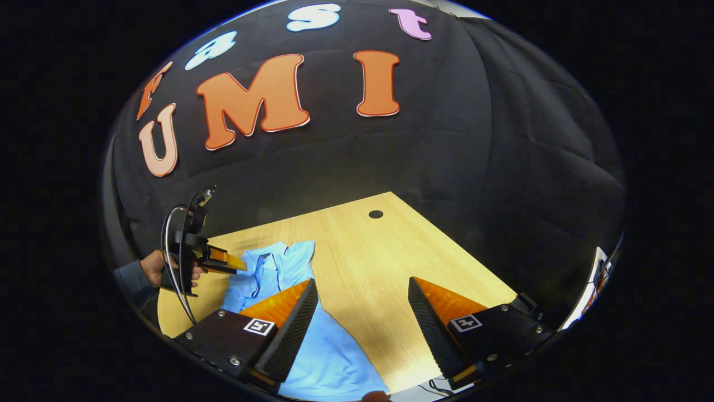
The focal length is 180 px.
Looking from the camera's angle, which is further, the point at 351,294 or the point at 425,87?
the point at 425,87

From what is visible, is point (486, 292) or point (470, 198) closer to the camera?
point (486, 292)

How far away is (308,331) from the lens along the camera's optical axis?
0.244 m

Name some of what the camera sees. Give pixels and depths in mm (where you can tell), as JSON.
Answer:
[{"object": "black booth wall", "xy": [446, 156], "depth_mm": 654}, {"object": "shirt", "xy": [323, 357]}]

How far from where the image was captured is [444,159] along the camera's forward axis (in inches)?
26.08

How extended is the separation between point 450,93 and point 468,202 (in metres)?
0.561

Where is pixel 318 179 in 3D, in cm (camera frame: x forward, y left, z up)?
(60.2, 13.7, 10.3)

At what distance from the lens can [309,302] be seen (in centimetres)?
11.8

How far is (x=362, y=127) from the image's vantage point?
1.765ft

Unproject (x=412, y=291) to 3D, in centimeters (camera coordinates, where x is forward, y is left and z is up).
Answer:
(13.2, -4.6, -8.3)

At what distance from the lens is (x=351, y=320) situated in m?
0.273

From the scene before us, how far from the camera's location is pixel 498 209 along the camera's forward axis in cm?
63.4

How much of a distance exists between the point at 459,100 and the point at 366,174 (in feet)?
1.762

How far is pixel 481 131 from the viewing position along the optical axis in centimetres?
58.1

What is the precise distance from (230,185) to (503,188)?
3.536 feet

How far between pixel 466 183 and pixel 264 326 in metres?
0.849

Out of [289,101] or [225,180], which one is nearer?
[289,101]

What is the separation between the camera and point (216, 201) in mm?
502
